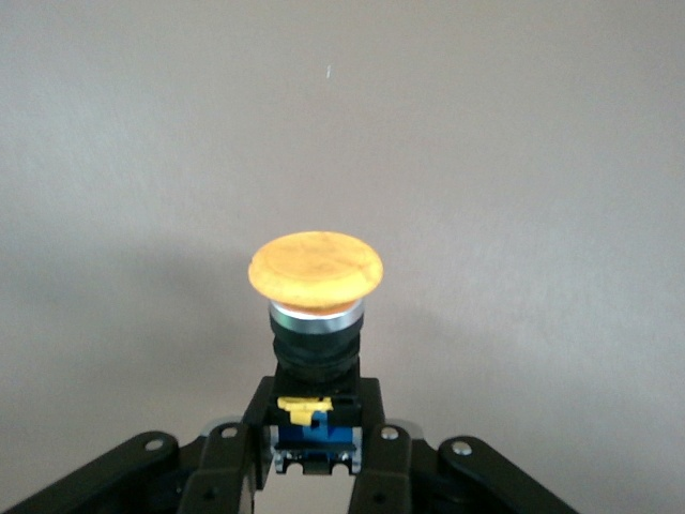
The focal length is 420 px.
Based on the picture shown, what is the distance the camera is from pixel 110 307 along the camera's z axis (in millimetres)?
256

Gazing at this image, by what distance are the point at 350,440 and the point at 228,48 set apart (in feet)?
0.814

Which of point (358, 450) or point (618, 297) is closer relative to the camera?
point (358, 450)

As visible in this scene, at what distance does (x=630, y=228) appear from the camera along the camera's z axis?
10.63 inches

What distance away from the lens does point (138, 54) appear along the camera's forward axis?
262 millimetres

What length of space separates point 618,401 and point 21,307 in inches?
15.04

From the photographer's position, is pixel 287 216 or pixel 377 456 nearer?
pixel 377 456

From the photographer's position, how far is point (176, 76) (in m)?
0.262

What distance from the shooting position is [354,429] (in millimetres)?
123

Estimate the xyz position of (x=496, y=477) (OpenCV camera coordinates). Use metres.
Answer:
(0.036, 0.052, 0.098)

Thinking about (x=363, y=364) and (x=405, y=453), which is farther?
(x=363, y=364)

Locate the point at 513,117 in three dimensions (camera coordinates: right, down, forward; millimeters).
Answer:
(109, -94, 269)

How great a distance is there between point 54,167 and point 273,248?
0.713 ft

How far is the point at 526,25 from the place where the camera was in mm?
271

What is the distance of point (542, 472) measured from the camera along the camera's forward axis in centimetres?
26.4

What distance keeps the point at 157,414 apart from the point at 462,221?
0.743 feet

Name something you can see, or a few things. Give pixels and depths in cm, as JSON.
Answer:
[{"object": "button", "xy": [316, 321], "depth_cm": 11.4}]

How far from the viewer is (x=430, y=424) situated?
0.261 m
